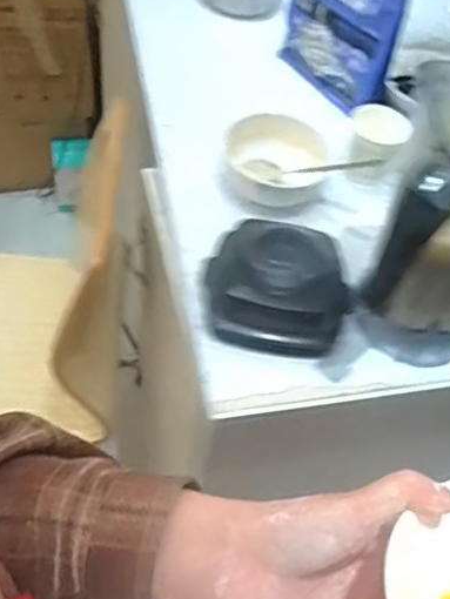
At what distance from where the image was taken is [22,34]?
1.62 meters

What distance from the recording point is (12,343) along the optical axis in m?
1.22

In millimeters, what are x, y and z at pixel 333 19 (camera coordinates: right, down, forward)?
(147, -381, 926)

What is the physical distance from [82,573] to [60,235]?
1.74 m

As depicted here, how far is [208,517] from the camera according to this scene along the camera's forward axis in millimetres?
324

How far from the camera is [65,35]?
63.24 inches

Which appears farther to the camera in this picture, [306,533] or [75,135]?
[75,135]

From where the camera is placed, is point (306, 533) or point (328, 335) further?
point (328, 335)

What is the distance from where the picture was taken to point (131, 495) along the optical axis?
32.4 cm

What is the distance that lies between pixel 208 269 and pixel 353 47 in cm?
40.6

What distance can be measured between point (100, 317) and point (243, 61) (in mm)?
504

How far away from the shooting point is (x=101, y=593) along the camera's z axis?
314mm

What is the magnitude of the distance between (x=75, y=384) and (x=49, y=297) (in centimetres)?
30.2

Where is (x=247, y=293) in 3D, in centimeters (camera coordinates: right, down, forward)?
(2.3, -0.6, 68.9)

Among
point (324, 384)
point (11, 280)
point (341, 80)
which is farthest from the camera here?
point (11, 280)

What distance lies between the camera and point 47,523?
321mm

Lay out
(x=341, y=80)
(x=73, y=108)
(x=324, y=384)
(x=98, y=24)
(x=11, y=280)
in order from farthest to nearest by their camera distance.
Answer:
(x=73, y=108) → (x=98, y=24) → (x=11, y=280) → (x=341, y=80) → (x=324, y=384)

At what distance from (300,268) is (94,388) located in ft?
1.59

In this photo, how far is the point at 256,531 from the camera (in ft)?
1.02

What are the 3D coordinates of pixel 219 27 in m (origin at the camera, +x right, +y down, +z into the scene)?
(-0.009, -0.457, 1.160)

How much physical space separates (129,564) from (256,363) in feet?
1.29

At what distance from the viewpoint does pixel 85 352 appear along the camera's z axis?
1041 millimetres
